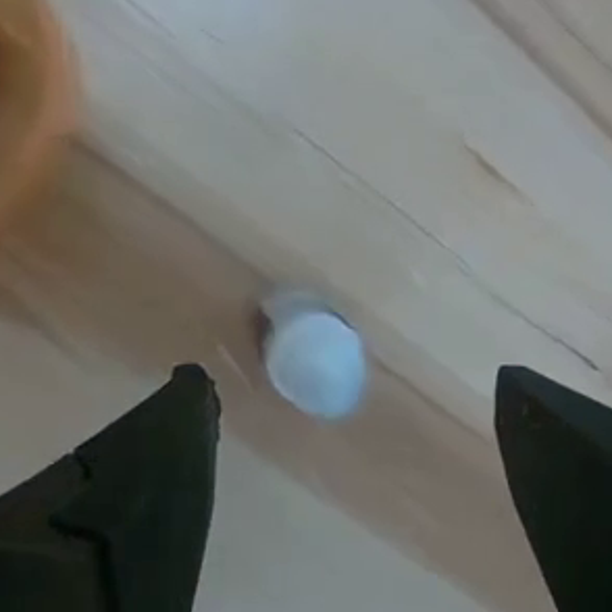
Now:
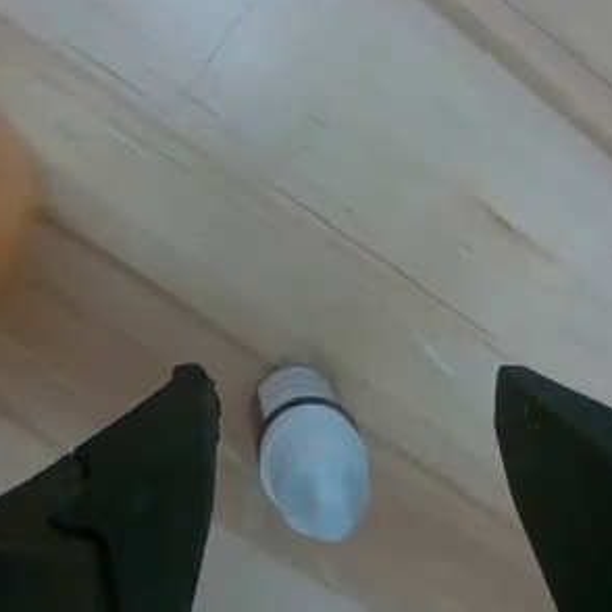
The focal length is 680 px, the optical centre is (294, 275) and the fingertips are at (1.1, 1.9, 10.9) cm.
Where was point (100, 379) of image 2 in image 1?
[119, 294]
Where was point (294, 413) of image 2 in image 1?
[298, 321]
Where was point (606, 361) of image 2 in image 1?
[572, 296]
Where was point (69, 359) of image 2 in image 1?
[91, 272]
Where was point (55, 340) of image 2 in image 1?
[78, 254]
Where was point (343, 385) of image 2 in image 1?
[339, 305]
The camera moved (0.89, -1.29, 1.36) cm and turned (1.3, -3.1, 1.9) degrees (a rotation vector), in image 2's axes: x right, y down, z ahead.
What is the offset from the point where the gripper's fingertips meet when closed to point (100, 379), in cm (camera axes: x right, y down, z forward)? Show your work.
Same point in image 1: (119, 294)
Lens distortion: small
With the camera's turn undone = (119, 294) rotated by (-1.3, 3.1, -1.9) degrees = (159, 314)
Parallax in y = 314 - 379 = -65 px
Pixels from centre = 314 - 275 = 39 px
Depth = (focal length * move down - pixels from centre * move ahead) / parallax = (680 * (-1.29) - 39 * 1.36) / (-65) = (-877.2 - 53.04) / (-65) = -930.24 / (-65) = 14.3 cm
Right of the camera = (x - centre x) * depth / focal length = (100 - 294) * 14.3 / 680 = -4.1 cm
Down from the camera = (y - centre y) * depth / focal length = (379 - 275) * 14.3 / 680 = 2.2 cm
Offset = (right, down, depth) - fingertips = (-4.1, 2.2, 14.3) - (1.1, 1.9, 10.9) = (-5.2, 0.3, 3.4) cm
Between the fingers? no
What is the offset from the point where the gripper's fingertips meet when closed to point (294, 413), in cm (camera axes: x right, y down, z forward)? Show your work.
Same point in image 1: (298, 321)
Lens distortion: small
With the camera's turn undone = (298, 321) rotated by (-1.3, 3.1, -1.9) degrees = (337, 336)
Parallax in y = 336 - 413 = -77 px
Pixels from centre = 336 - 275 = 61 px
Depth = (focal length * move down - pixels from centre * move ahead) / parallax = (680 * (-1.29) - 61 * 1.36) / (-77) = (-877.2 - 82.96) / (-77) = -960.16 / (-77) = 12.5 cm
Right of the camera = (x - centre x) * depth / focal length = (294 - 294) * 12.5 / 680 = 0.0 cm
Down from the camera = (y - centre y) * depth / focal length = (413 - 275) * 12.5 / 680 = 2.5 cm
Offset = (right, down, depth) - fingertips = (0.0, 2.5, 12.5) - (1.1, 1.9, 10.9) = (-1.1, 0.6, 1.6) cm
Between the fingers? maybe
